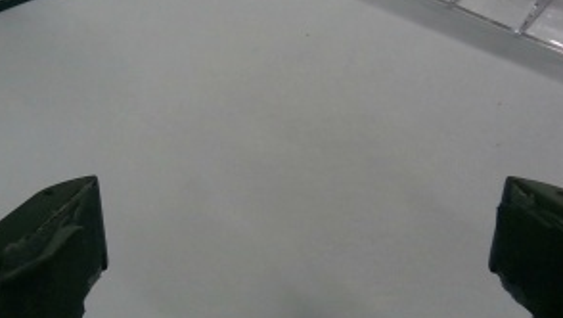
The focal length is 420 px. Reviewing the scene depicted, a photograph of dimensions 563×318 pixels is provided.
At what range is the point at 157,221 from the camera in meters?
0.17

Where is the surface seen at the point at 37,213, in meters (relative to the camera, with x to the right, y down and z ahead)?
(-0.042, 0.009, 0.068)

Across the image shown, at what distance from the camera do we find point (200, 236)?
0.17 metres

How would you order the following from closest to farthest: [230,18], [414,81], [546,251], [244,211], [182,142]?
[546,251] → [244,211] → [182,142] → [414,81] → [230,18]

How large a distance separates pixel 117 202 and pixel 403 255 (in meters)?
0.12

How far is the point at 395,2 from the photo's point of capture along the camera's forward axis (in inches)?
10.34

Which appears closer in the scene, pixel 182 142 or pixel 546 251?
pixel 546 251

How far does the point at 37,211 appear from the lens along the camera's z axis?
0.07 m

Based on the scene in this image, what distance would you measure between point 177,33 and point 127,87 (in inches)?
1.91

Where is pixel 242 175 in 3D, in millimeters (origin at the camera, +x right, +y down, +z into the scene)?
(-18, 7, 188)

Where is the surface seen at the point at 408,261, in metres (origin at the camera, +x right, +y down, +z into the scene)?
(0.050, 0.041, 0.166)

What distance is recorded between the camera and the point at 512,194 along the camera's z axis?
0.09 metres

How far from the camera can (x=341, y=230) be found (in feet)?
0.57

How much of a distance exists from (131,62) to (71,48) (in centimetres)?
4.0

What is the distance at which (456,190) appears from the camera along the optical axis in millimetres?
186

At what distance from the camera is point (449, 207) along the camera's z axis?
0.18m

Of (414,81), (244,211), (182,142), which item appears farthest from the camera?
(414,81)

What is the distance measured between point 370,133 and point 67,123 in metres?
0.15

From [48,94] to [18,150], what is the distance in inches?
1.46

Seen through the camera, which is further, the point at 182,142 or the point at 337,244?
the point at 182,142

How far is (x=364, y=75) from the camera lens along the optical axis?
226 mm
